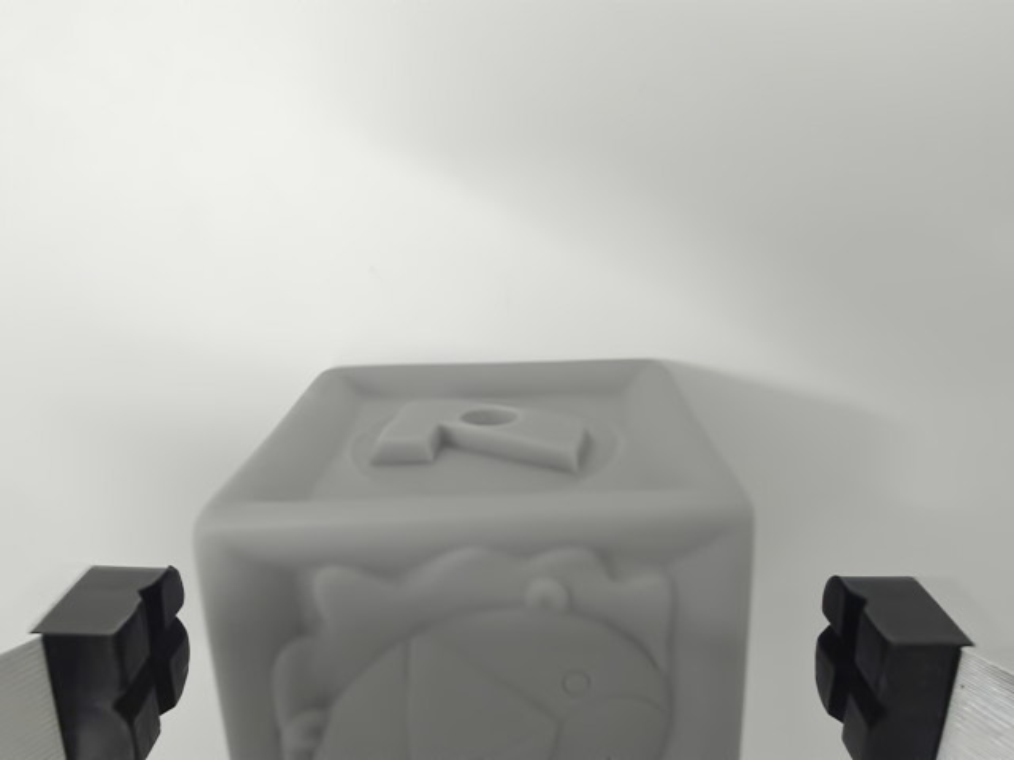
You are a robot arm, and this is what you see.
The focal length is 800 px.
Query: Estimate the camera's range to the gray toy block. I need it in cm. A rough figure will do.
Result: 8 centimeters.
